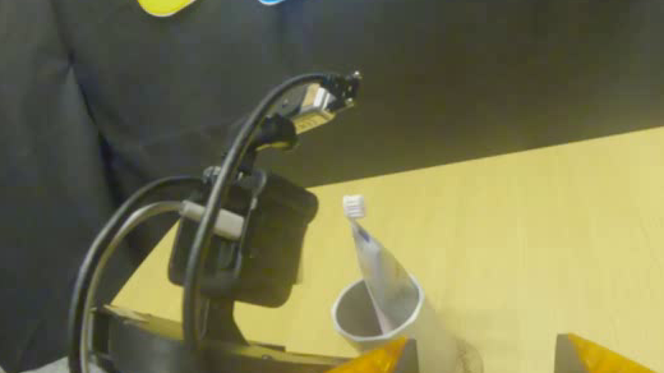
- Pick the farther one: point (155,257) or point (465,120).
- point (155,257)
- Pick the farther one: point (216,63) or point (424,104).
- point (216,63)
- Pick the farther one: point (511,115) or point (596,359).
- point (511,115)
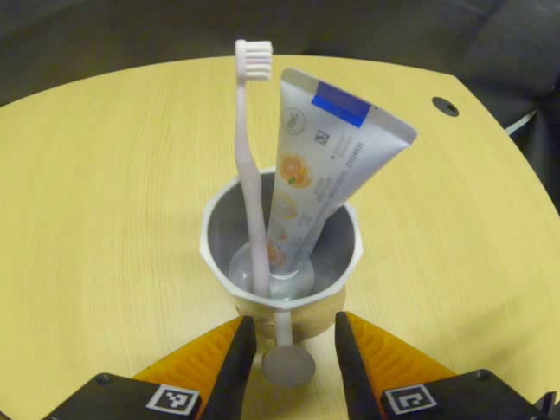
- Pick the farther one: point (532,184) or point (118,262).
- point (532,184)
- Pick the farther one: point (80,322) or point (455,42).
- point (455,42)
- Pick the farther one: point (330,371) or point (164,140).
- point (164,140)
